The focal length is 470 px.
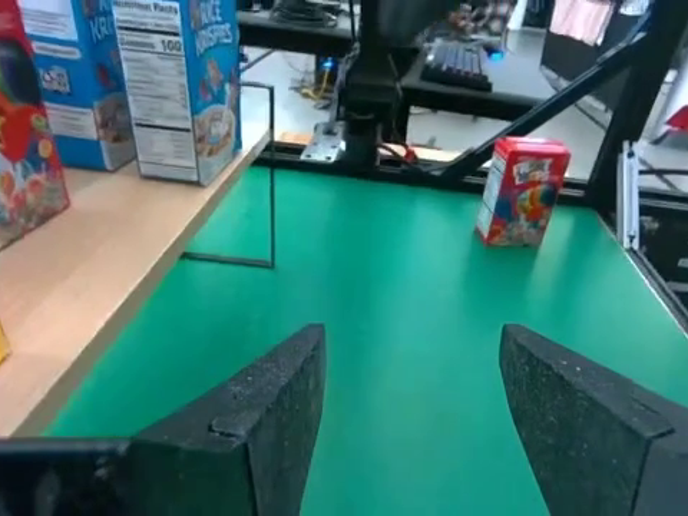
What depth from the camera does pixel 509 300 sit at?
0.462 metres

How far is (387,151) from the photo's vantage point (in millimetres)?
720

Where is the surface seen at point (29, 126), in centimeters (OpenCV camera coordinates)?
(-14.4, -6.0, 22.1)

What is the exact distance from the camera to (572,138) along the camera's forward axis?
3.024 meters

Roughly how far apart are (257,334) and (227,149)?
161mm

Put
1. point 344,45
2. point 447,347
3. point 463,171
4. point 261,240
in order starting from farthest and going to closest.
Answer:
point 344,45
point 463,171
point 261,240
point 447,347

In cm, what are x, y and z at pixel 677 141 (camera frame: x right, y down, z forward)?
(277.8, -97.4, 367.5)

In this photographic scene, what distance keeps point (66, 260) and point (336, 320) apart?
24.1cm

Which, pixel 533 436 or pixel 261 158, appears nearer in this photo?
pixel 533 436

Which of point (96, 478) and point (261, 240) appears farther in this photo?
point (261, 240)

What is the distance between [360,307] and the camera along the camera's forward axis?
1.435 feet

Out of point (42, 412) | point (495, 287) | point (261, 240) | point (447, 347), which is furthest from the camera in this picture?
point (261, 240)

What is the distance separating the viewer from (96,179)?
0.287m

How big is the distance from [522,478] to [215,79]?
31.8cm

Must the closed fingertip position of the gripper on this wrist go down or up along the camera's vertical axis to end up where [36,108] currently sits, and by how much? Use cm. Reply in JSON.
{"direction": "up", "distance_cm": 9.0}

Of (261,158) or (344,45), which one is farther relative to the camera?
(344,45)

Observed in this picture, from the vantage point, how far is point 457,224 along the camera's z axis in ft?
1.932

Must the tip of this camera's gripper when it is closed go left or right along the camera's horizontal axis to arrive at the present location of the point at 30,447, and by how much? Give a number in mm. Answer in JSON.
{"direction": "left", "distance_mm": 41}

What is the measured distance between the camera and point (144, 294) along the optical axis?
0.213m

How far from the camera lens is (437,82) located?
100.8 cm

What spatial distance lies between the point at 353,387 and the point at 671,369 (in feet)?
0.936

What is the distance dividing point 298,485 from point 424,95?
1.023 m

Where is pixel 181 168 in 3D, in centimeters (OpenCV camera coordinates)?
(-9.6, -5.3, 28.4)

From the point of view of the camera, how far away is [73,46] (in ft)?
0.844

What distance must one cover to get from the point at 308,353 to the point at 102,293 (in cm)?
14.7

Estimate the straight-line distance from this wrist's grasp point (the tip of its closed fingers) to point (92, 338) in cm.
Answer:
13.1

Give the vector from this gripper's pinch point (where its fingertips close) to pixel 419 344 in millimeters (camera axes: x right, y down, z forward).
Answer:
(49, 55, 290)
